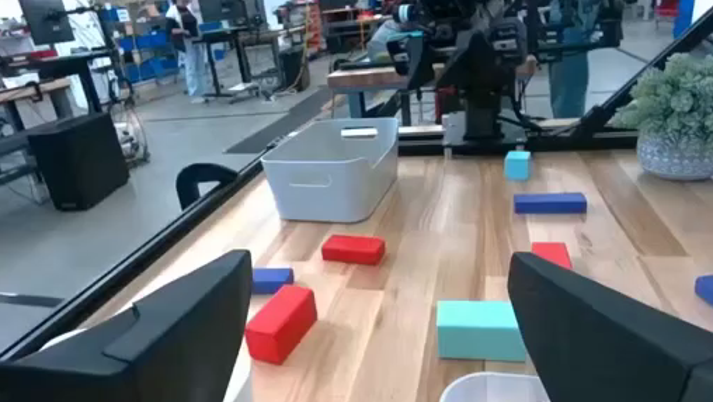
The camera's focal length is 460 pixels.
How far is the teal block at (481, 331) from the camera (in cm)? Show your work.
Physical span ≈ 4.0 cm
Edge pixels: (481, 301), (481, 359)
Span in pixels = 359 − 301 = 58 px
Distance = focal length × physical span / span in pixels = 460 × 4.0 / 58 = 31.7 cm
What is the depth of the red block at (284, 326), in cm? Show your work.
Physical span ≈ 3.8 cm
Edge pixels: (264, 307), (299, 340)
Span in pixels = √((299 − 264)² + (340 − 307)²) = 48 px
Distance = focal length × physical span / span in pixels = 460 × 3.8 / 48 = 36.4 cm
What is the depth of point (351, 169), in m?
0.52
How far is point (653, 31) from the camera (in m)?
3.87
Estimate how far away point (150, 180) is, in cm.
358.5
